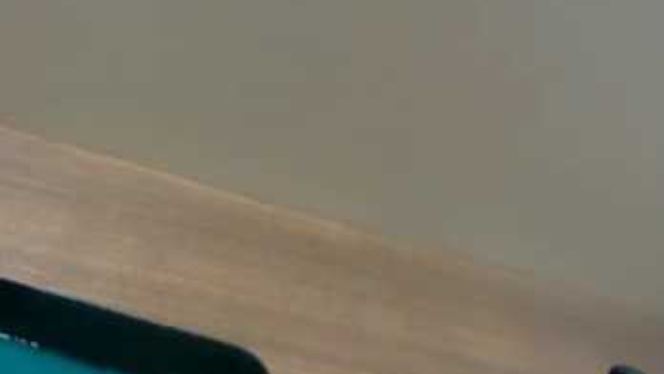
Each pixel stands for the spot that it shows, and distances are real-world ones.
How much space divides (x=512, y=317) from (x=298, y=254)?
21.5 cm

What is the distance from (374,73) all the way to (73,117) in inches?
11.49

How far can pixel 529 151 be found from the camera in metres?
0.631

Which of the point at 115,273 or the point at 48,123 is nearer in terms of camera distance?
the point at 115,273

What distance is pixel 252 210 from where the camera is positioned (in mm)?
610

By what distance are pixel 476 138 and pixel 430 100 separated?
6.3cm

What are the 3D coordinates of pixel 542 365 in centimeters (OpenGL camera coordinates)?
(18.0, -15.3, -54.4)

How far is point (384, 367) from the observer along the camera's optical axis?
1.517 feet

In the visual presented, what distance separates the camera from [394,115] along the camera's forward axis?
23.79 inches

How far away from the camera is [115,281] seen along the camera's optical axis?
43.9 cm

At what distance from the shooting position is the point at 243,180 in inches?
24.49

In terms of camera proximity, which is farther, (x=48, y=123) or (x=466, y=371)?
(x=48, y=123)

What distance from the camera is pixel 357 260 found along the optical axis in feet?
1.958

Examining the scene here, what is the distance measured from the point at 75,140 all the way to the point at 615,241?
573mm

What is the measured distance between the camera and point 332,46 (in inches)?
22.49

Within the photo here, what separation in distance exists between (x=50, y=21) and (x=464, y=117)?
0.397m

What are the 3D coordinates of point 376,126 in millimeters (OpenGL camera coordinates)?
(43, 58, -608)

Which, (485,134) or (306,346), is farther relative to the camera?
(485,134)

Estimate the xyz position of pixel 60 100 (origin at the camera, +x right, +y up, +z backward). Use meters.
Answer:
(-0.259, 0.083, -0.574)

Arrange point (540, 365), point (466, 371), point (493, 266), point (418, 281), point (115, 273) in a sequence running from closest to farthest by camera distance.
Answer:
1. point (115, 273)
2. point (466, 371)
3. point (540, 365)
4. point (418, 281)
5. point (493, 266)

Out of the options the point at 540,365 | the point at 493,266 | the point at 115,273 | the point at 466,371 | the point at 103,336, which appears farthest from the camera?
the point at 493,266

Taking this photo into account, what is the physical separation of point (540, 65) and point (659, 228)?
236 millimetres

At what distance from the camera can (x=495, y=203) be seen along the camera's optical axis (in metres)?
0.654
